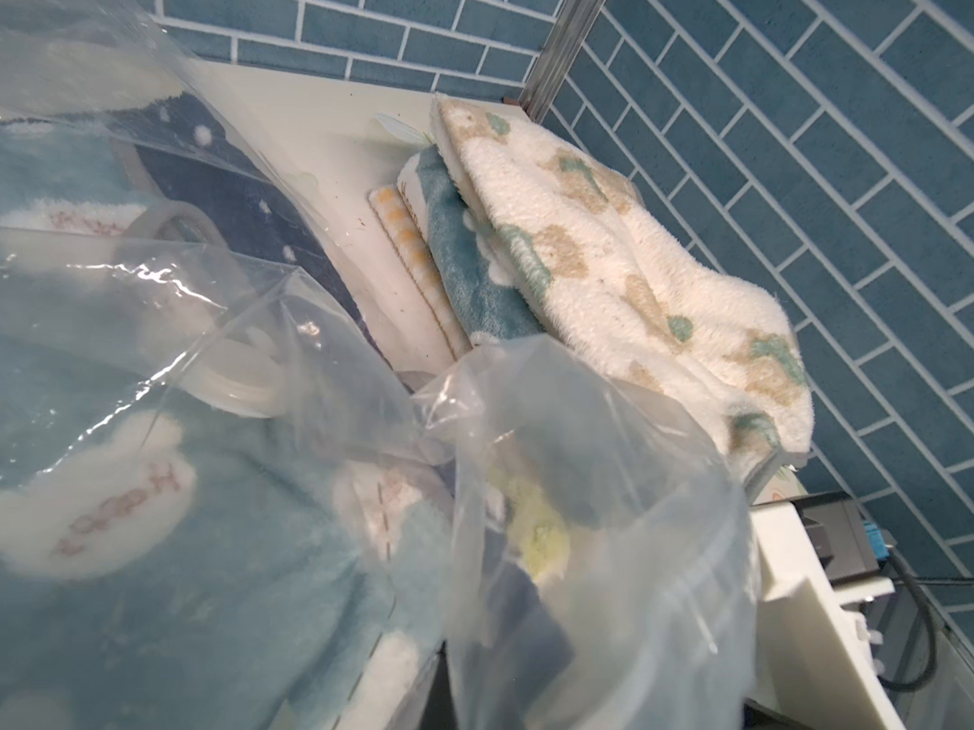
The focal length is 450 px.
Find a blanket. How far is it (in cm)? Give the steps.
Pixel: (601, 262)
Opposite edges: (432, 129), (809, 435)
Span in the image = sqrt((809 - 432)^2 + (435 - 129)^2) = 486 px
Real span: about 35.7 cm
Distance = focal length * real span / span in the image = 450 * 35.7 / 486 = 33.1 cm
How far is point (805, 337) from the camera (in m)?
0.510
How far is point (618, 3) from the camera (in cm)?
56.4
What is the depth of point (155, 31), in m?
0.379
